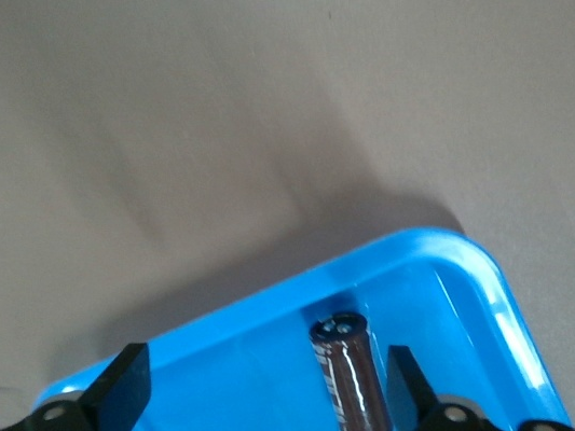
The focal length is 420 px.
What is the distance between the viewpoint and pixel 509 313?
17.4 centimetres

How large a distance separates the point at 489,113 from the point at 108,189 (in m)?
0.195

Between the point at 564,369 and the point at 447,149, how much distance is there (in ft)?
0.428

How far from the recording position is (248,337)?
0.231 metres

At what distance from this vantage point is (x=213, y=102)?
206 mm

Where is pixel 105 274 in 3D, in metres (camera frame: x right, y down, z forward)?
(-0.103, 0.033, 0.239)

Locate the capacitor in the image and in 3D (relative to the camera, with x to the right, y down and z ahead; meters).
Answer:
[351,385], at (0.030, 0.081, 0.199)

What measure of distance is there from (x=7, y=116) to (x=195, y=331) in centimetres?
15.4

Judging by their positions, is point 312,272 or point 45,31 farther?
point 45,31

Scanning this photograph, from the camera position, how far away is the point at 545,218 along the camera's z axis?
19.5cm

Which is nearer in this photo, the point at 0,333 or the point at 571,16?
the point at 571,16

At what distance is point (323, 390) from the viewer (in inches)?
9.12

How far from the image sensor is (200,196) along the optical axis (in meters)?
0.219

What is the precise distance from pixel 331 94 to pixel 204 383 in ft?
0.573

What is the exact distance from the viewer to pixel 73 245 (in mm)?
237

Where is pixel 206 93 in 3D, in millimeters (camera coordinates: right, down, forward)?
(-40, -60, 205)

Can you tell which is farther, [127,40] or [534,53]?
[127,40]

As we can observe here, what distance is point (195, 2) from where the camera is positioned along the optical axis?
196 millimetres
